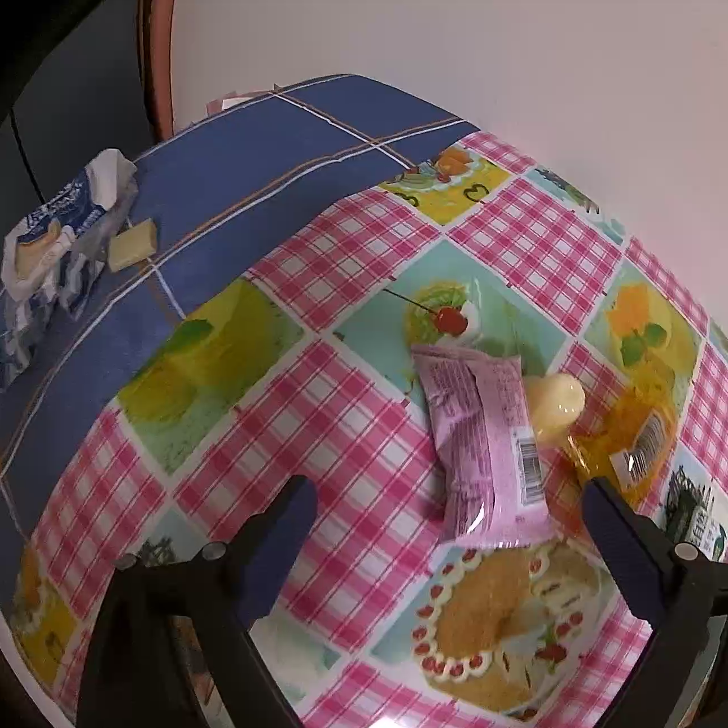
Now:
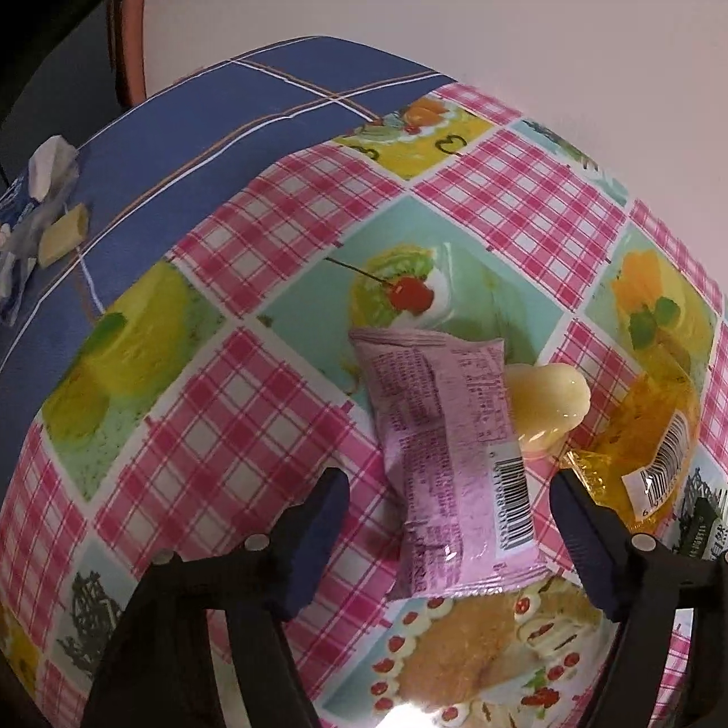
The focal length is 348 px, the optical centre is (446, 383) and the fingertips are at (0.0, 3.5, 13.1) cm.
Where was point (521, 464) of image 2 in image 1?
[535, 446]
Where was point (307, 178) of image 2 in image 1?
[362, 220]
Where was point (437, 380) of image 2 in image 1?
[477, 382]
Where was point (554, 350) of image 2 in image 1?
[559, 366]
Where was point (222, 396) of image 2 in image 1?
[304, 392]
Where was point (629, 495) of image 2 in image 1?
[615, 470]
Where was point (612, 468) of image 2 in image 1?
[602, 451]
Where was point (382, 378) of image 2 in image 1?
[437, 380]
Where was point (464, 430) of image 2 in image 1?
[496, 417]
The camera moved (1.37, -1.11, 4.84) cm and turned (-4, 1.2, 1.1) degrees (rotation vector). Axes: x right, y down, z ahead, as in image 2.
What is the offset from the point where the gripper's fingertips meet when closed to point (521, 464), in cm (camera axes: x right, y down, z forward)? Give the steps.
Same point in image 1: (535, 446)
Lens distortion: small
With the camera's turn undone = (535, 446) rotated by (4, -1.2, -1.1) degrees = (527, 419)
Shift in y = 419 - 464 = -45 px
Pixels from centre = 419 - 383 = 36 px
Depth = (focal length * move down - pixels from centre * move ahead) / shift = (348 * (-1.11) - 36 * 4.84) / (-45) = (-386.28 - 174.24) / (-45) = -560.52 / (-45) = 12.5 cm
Right of the camera: about 2.8 cm
Down from the camera: about 3.0 cm
From the fingertips = (right, down, depth) - fingertips = (2.8, 3.0, 12.5) - (0.0, 3.5, 13.1) = (2.8, -0.5, -0.6) cm
Between the fingers? maybe
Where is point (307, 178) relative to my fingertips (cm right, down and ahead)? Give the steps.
Same point in image 1: (362, 220)
Lens distortion: too large to triangulate
Depth by eye: about 16.3 cm
Right of the camera: about -8.0 cm
Down from the camera: about -11.8 cm
From the fingertips = (right, down, depth) - fingertips = (-8.0, -11.8, 16.3) - (0.0, 3.5, 13.1) = (-8.0, -15.3, 3.2) cm
Between the fingers? no
